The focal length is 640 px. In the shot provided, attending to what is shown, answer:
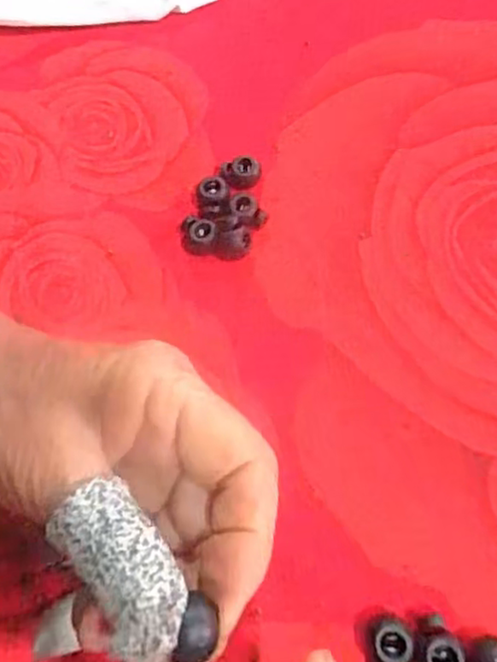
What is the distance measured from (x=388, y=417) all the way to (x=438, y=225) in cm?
8.8

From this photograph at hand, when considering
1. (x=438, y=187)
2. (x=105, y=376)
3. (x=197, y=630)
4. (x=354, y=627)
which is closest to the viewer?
(x=197, y=630)

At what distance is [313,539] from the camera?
0.843 feet

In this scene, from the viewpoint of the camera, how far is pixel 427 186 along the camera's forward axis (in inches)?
11.50

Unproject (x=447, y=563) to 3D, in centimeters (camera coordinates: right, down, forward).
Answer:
(7.0, 7.8, 25.2)

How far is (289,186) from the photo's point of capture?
0.966 ft

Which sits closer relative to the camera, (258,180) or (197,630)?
(197,630)

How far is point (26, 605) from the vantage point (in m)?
0.249

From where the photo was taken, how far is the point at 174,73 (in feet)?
1.037

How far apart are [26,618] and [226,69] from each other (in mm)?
251

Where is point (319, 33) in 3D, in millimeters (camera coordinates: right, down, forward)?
(39, -160, 317)

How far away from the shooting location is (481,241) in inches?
11.16

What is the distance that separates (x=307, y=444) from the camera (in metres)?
0.268

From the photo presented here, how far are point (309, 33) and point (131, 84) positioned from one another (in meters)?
0.099

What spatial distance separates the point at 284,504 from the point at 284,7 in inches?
9.80

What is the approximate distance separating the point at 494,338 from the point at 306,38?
0.582 ft

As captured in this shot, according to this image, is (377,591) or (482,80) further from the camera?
(482,80)

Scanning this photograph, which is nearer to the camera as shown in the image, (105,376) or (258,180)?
(105,376)

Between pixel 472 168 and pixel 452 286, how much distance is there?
60mm

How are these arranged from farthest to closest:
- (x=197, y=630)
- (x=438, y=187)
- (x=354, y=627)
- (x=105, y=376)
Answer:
1. (x=438, y=187)
2. (x=354, y=627)
3. (x=105, y=376)
4. (x=197, y=630)

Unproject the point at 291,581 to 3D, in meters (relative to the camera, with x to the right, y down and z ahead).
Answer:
(0.015, 0.084, 0.253)

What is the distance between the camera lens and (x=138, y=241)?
0.953 ft

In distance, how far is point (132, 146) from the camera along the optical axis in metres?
0.304
